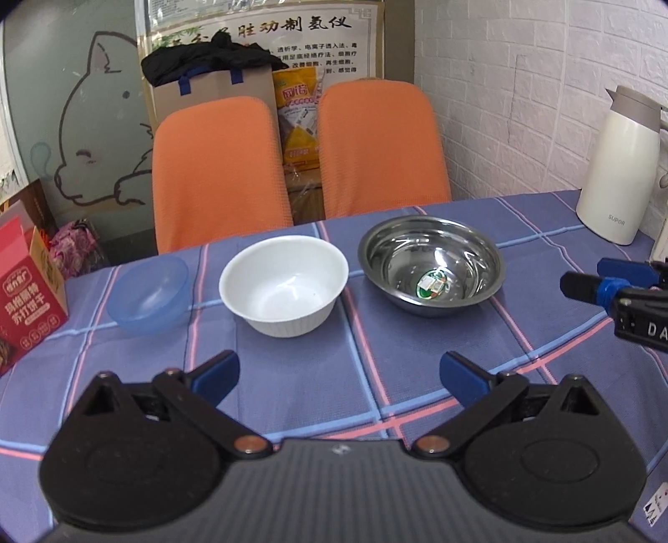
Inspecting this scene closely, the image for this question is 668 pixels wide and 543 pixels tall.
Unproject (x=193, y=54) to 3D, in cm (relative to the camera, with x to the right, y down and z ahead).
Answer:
(-49.6, -72.5, 73.0)

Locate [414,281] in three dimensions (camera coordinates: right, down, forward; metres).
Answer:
(0.073, 0.004, 0.323)

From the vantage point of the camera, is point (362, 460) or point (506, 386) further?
point (506, 386)

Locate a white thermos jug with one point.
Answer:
[621, 166]

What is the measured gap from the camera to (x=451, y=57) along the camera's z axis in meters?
0.822

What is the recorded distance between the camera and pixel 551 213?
0.439m

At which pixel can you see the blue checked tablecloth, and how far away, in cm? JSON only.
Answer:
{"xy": [376, 376], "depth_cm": 24.1}

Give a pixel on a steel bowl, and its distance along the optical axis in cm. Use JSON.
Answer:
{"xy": [431, 265], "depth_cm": 33.4}

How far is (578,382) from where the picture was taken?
74 mm

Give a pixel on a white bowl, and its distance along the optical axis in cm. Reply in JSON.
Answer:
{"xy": [283, 290], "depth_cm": 31.6}

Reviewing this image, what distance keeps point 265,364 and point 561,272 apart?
14.13 inches

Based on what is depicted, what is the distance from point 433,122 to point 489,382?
0.893 m

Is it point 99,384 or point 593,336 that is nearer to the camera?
point 99,384

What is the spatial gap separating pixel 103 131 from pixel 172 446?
1475 millimetres

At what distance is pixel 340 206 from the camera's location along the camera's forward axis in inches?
32.46

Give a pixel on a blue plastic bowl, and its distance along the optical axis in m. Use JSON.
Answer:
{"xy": [147, 294], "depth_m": 0.304}

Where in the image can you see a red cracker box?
(25, 300)

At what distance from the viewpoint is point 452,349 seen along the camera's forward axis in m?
0.257

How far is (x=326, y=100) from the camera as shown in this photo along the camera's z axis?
72.7 cm

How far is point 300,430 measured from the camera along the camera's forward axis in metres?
0.207

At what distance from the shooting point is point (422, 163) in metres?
0.839

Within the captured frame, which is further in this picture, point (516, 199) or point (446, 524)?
point (516, 199)

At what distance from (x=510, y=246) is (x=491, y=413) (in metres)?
0.356
